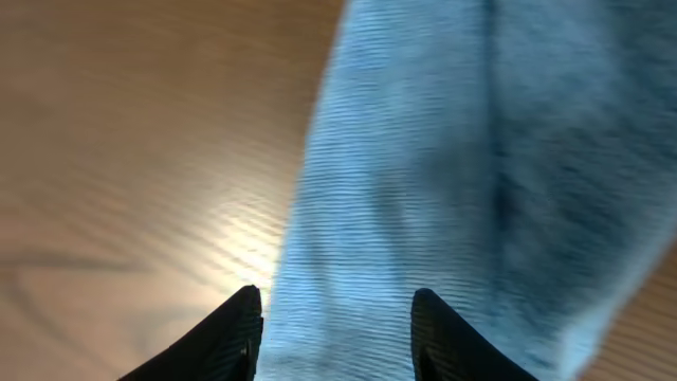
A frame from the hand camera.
(1) What distance is the surface at column 366, row 144 from the camera at? No need to be exact.
Solution: Roughly 0.16 meters from the viewpoint.
(2) What distance is the surface at column 104, row 300 from the camera at? No need to be exact.
Solution: Roughly 0.20 meters from the viewpoint.
(3) What distance is the surface at column 23, row 175 from the camera at? No need to be exact.
Solution: Roughly 0.20 meters from the viewpoint.
